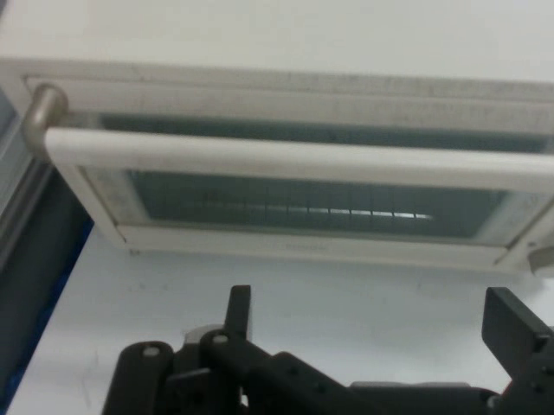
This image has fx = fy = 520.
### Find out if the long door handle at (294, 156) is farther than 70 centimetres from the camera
no

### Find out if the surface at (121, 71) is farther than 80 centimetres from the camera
no

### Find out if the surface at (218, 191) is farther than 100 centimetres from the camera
no

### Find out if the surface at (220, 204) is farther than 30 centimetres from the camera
yes

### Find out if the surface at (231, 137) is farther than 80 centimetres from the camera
no

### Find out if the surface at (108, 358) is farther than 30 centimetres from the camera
yes

